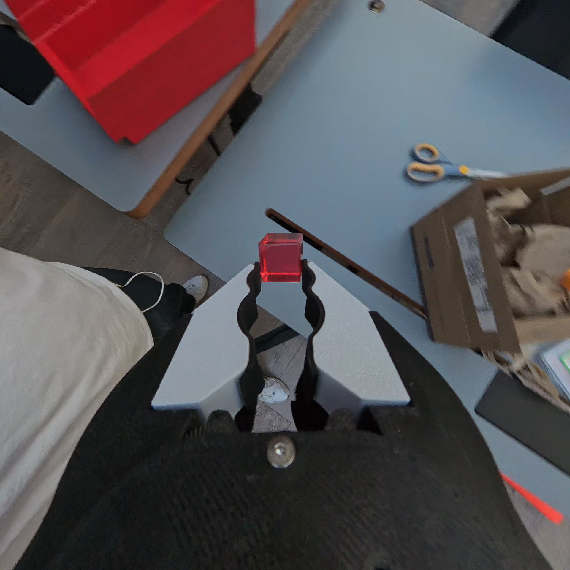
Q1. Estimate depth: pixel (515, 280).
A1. 34.6 centimeters

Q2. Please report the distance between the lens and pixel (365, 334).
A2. 8.4 centimeters

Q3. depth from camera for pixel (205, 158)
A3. 133.4 centimeters

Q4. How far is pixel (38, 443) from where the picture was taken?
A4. 22.4 centimeters

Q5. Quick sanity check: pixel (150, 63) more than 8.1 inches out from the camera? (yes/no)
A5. yes

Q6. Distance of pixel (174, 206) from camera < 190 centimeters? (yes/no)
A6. yes

